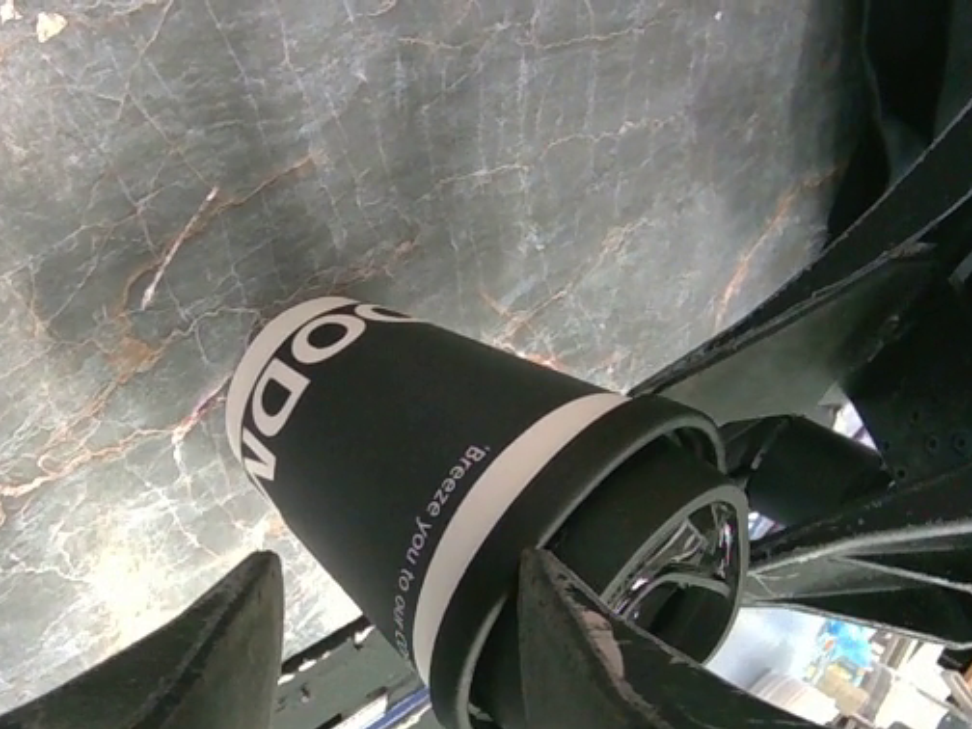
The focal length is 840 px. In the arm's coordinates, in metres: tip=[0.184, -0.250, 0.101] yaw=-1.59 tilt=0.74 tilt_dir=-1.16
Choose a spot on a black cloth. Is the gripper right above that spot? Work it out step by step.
Black cloth: at (936, 43)
Spot straight below the gripper: (152, 375)
Offset right in the picture ~ 0.329 m
Offset up in the picture ~ 0.052 m
Picture right, in the arm's axes = (cos(yaw), sin(yaw)) = (cos(-1.59), sin(-1.59)) = (-0.019, -1.000)
Picture up, in the arm's axes = (-sin(yaw), cos(yaw)) = (1.000, -0.019)
Move = offset right * picture right + offset up * picture up = 0.329 * (-0.019, -1.000) + 0.052 * (1.000, -0.019) = (0.046, -0.330) m
Target = tip + move = (0.184, -0.250) + (0.046, -0.330) = (0.230, -0.580) m
Length of the move = sqrt(0.046**2 + (-0.330)**2) = 0.333 m
Lined up (within 0.02 m)? 0.333 >= 0.02, so no
